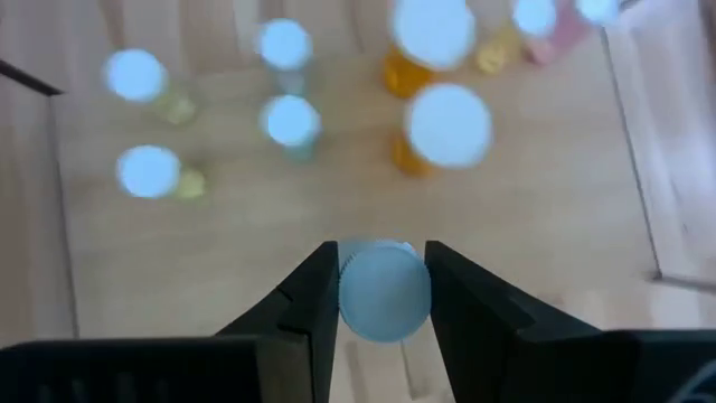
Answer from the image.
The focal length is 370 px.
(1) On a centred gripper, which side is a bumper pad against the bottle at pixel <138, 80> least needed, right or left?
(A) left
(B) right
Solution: B
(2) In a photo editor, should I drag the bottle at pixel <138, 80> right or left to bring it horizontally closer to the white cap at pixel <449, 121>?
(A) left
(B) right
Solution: B
